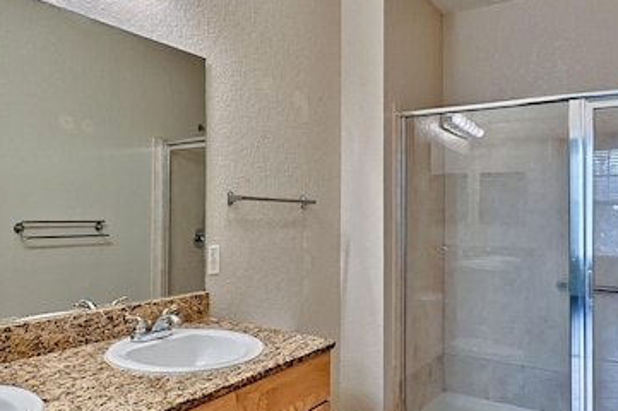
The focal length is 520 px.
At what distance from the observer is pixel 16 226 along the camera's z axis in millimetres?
1313

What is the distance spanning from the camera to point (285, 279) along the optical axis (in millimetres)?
2327

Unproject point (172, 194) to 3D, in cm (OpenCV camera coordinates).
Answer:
(-49, -4, 178)

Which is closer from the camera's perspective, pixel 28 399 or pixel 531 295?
pixel 28 399

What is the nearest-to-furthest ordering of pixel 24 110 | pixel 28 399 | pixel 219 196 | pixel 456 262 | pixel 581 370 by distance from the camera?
1. pixel 28 399
2. pixel 24 110
3. pixel 219 196
4. pixel 581 370
5. pixel 456 262

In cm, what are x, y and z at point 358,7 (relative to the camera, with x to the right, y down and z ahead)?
(23, -101, 282)

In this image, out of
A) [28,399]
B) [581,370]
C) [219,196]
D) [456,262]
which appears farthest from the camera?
[456,262]

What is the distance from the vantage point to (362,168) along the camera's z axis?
279 centimetres

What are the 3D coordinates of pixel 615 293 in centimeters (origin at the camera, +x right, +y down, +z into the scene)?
(154, 47, 292)

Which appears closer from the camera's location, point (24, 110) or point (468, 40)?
point (24, 110)

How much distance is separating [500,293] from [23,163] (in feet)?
8.59

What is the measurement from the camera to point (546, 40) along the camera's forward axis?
3400mm

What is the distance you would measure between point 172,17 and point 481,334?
7.97ft

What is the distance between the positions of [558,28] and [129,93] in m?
2.72

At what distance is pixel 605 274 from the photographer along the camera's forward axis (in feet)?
9.57

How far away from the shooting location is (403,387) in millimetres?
2931

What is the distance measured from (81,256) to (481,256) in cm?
235

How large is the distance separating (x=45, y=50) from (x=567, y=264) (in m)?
2.56

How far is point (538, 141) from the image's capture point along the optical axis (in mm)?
2939

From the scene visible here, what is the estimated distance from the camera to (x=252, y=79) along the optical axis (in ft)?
7.13

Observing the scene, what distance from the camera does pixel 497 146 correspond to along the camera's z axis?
3070 millimetres

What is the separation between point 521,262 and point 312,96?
58.0 inches

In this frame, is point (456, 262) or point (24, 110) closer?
point (24, 110)
